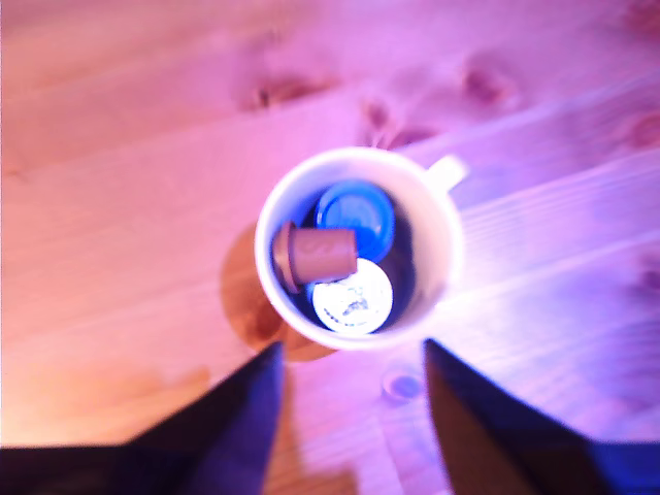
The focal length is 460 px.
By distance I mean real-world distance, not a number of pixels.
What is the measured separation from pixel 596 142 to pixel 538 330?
122 millimetres

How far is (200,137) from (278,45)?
7.6 centimetres

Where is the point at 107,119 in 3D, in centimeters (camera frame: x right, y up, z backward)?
(-13.4, 7.9, -27.8)

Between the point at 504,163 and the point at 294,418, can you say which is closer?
the point at 294,418

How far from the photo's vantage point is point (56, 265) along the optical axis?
0.260m

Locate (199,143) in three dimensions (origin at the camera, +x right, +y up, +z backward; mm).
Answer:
(-79, 64, -277)

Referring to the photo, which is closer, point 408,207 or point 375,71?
point 408,207

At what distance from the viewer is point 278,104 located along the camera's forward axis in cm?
28.3

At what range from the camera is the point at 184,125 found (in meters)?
0.279

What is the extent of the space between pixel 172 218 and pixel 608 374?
261mm

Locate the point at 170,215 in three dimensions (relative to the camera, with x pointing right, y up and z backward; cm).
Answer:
(-9.3, 2.1, -26.8)

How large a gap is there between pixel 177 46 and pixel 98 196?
0.104 m

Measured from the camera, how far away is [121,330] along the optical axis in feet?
0.836

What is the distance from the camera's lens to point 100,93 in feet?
0.920

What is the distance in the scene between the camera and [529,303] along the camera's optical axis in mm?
267

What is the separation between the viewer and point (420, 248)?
8.98 inches

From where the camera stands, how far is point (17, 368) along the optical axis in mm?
249

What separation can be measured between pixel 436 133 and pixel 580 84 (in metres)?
0.098

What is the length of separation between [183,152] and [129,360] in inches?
4.79

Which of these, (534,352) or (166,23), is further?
(166,23)

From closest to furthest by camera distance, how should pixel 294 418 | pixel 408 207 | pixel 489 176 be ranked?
pixel 408 207 < pixel 294 418 < pixel 489 176

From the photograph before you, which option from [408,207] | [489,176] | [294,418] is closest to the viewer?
[408,207]

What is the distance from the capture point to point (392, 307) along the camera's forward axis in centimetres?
25.5
